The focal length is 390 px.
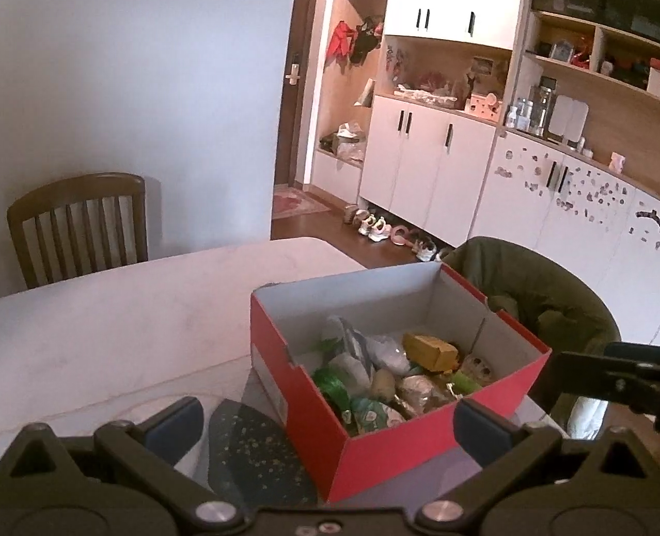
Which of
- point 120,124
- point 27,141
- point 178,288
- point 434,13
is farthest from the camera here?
point 434,13

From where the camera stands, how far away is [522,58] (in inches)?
63.75

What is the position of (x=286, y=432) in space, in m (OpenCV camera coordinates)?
(-0.044, 0.165, 0.362)

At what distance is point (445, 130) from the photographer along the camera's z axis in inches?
81.82

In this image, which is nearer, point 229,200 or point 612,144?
point 229,200

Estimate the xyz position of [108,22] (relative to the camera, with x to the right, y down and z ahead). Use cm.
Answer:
(-63.5, -73.9, 81.2)

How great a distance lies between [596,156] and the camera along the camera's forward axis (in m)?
1.64

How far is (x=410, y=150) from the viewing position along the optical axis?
2.32 metres

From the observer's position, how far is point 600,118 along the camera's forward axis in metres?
1.55

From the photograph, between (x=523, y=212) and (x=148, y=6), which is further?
(x=523, y=212)

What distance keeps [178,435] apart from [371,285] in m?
0.38

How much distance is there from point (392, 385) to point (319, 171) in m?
2.88

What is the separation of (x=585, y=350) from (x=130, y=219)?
124.8cm

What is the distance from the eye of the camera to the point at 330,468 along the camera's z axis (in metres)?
0.27

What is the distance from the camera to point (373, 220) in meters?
2.58

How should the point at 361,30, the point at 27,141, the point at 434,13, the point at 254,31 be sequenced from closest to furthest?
the point at 27,141
the point at 254,31
the point at 434,13
the point at 361,30

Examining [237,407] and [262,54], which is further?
[262,54]

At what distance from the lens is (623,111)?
4.691 feet

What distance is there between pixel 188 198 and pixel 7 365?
3.246 feet

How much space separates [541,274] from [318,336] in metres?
0.58

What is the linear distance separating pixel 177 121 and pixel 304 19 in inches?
85.34

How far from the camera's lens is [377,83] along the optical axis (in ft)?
7.97

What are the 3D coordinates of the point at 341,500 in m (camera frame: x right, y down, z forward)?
(0.010, 0.208, 0.302)
